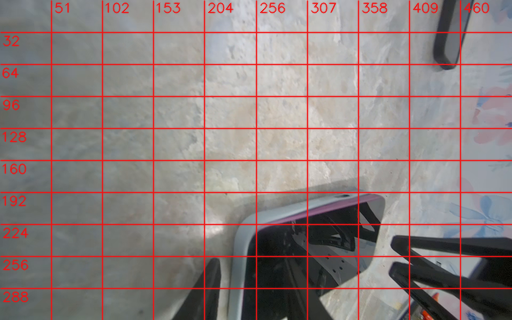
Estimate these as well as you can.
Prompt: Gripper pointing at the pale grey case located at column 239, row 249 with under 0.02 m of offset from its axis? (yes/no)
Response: Yes.

